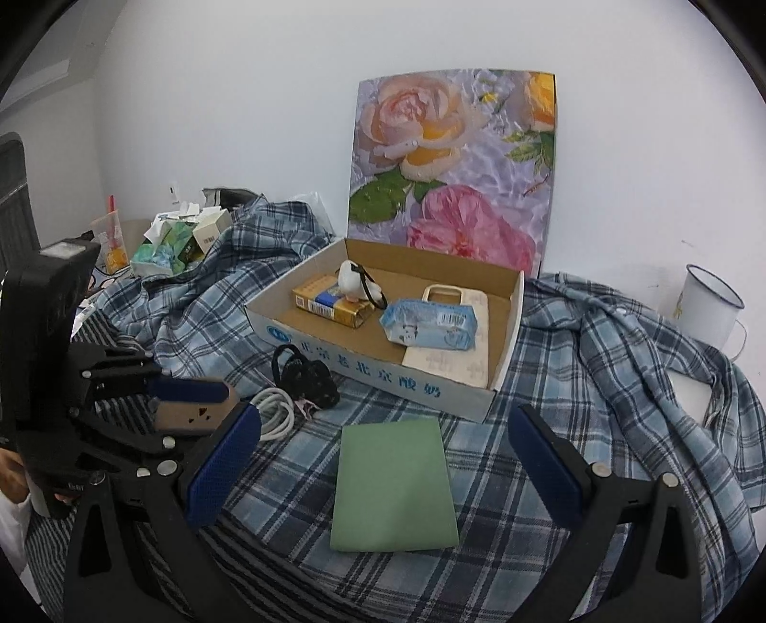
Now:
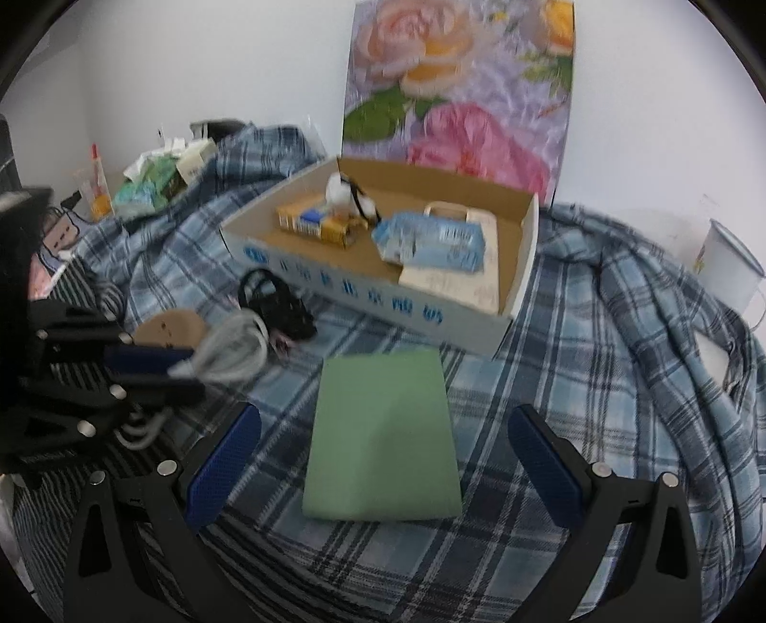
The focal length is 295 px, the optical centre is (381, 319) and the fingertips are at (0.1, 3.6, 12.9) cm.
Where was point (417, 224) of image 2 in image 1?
[418, 310]
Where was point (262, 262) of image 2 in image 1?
[285, 341]
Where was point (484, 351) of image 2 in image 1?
[475, 417]
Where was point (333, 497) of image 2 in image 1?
[355, 534]
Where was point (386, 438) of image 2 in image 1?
[396, 487]
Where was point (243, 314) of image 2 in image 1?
[270, 387]
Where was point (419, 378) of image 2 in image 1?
[422, 439]
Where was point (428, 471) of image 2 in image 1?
[431, 511]
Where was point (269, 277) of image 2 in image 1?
[290, 350]
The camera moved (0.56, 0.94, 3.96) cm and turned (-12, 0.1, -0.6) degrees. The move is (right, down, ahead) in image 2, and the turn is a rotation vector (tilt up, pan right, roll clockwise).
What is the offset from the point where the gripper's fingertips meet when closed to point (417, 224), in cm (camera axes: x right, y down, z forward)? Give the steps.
Match in image 1: (418, 310)
Lens distortion: too large to triangulate
Estimated depth ~ 20.3 cm
Right of the camera ~ 2.5 cm
Down from the camera ~ -6.9 cm
From the fingertips = (right, down, depth) - fingertips = (2.5, -6.9, 20.3) - (0.1, 3.6, 12.9) = (2.4, -10.5, 7.4) cm
Between the fingers? no
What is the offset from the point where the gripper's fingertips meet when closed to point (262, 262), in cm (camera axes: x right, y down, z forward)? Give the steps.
Match in image 1: (285, 341)
Lens distortion: too large to triangulate
Estimated depth ~ 21.7 cm
Right of the camera ~ -9.5 cm
Down from the camera ~ -4.6 cm
From the fingertips = (right, down, depth) - fingertips = (-9.5, -4.6, 21.7) - (0.1, 3.6, 12.9) = (-9.6, -8.2, 8.8) cm
Between the fingers? no
